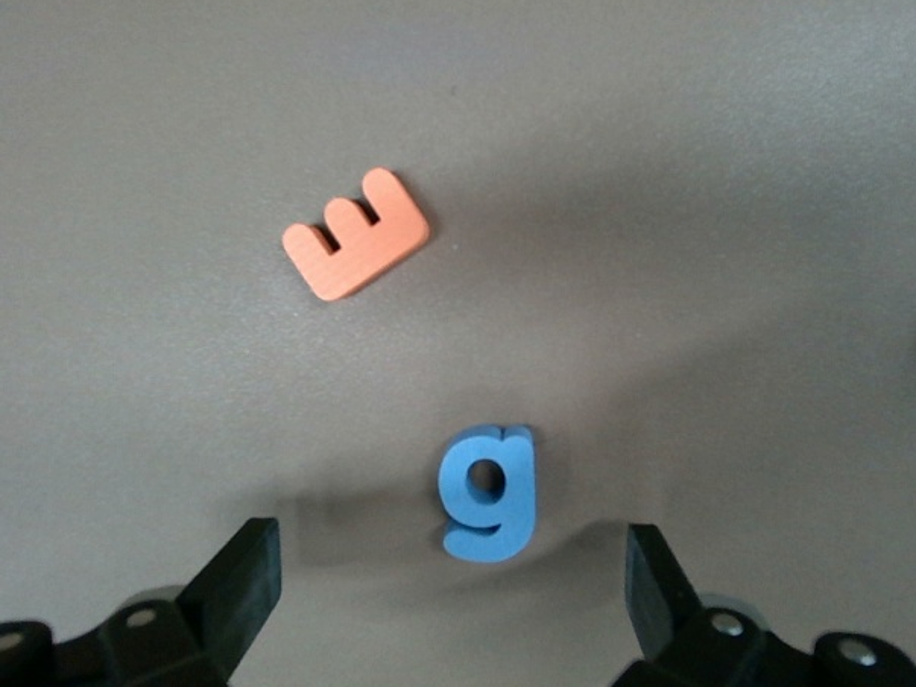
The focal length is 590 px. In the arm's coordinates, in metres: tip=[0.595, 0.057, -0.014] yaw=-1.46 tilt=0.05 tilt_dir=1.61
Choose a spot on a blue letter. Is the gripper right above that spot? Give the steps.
Blue letter: at (491, 523)
Spot straight below the gripper: (453, 551)
Gap right in the picture: about 0.012 m
Gap up in the picture: about 0.016 m
Picture right, in the arm's axes = (cos(yaw), sin(yaw)) = (cos(-1.46), sin(-1.46)) = (0.111, -0.994)
Picture up, in the arm's axes = (-sin(yaw), cos(yaw)) = (0.994, 0.111)
Move = gap right * picture right + gap up * picture up = 0.012 * (0.111, -0.994) + 0.016 * (0.994, 0.111) = (0.017, -0.010) m
Goal = tip + move = (0.595, 0.057) + (0.017, -0.010) = (0.612, 0.047) m
Length of the move = sqrt(0.017^2 + (-0.010)^2) = 0.01972 m
Lined up (within 0.02 m)? 0.01972 < 0.02, so yes
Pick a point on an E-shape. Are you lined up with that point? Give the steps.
E-shape: at (372, 246)
Spot straight below the gripper: (453, 551)
Gap right in the picture: about -0.015 m
Gap up in the picture: about 0.084 m
Picture right, in the arm's axes = (cos(yaw), sin(yaw)) = (cos(-1.46), sin(-1.46)) = (0.111, -0.994)
Picture up, in the arm's axes = (-sin(yaw), cos(yaw)) = (0.994, 0.111)
Move = gap right * picture right + gap up * picture up = -0.015 * (0.111, -0.994) + 0.084 * (0.994, 0.111) = (0.082, 0.024) m
Goal = tip + move = (0.595, 0.057) + (0.082, 0.024) = (0.677, 0.081) m
Length of the move = sqrt(0.082^2 + 0.024^2) = 0.085 m
Lined up (within 0.02 m)? 0.085 >= 0.02, so no
